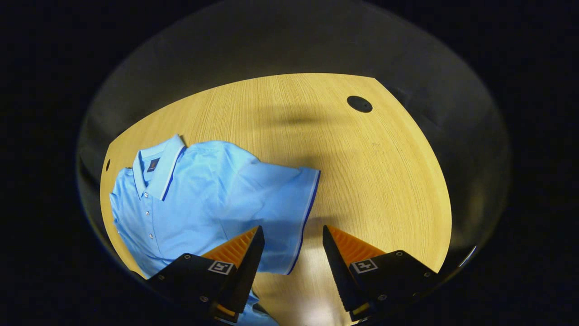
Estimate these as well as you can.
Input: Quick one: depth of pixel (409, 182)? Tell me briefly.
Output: Roughly 16.7 centimeters.
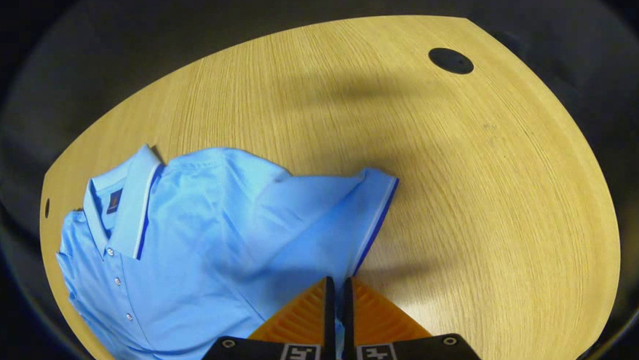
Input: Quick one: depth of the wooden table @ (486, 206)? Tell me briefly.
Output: Roughly 13.8 centimeters.
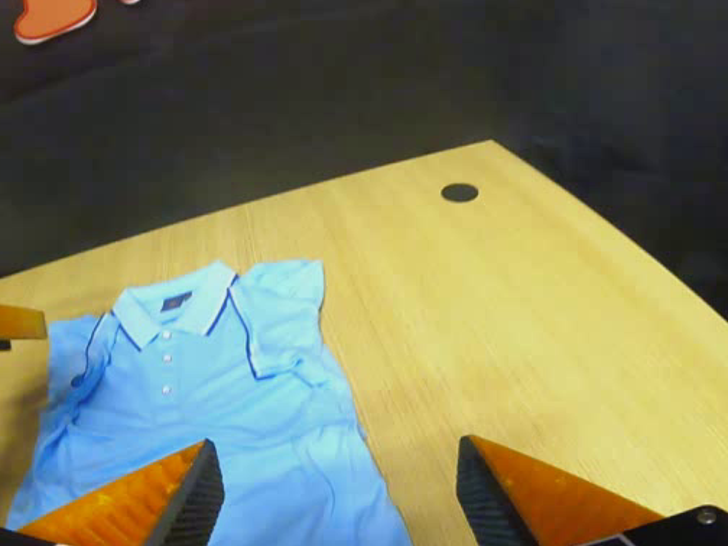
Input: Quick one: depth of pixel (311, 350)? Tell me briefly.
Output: Roughly 42.4 centimeters.
